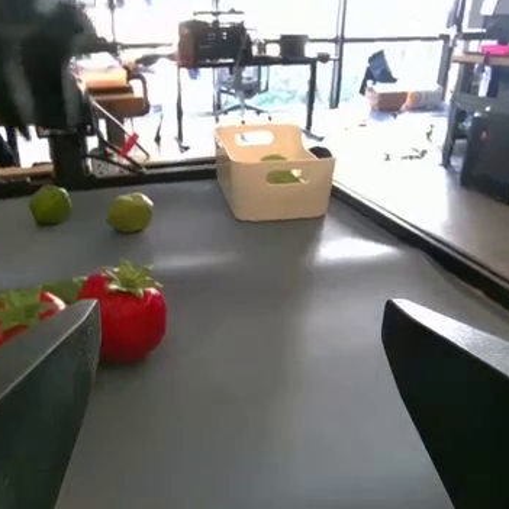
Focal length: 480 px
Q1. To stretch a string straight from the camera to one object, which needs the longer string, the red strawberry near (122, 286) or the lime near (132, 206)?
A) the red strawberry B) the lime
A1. B

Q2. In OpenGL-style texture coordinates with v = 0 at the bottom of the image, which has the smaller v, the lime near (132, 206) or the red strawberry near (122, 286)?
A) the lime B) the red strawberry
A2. B

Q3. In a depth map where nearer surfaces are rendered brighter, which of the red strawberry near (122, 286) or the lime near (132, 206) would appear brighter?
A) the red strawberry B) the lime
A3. A

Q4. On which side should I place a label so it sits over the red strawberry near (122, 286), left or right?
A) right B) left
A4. B

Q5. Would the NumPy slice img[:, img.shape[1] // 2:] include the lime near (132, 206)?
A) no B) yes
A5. A

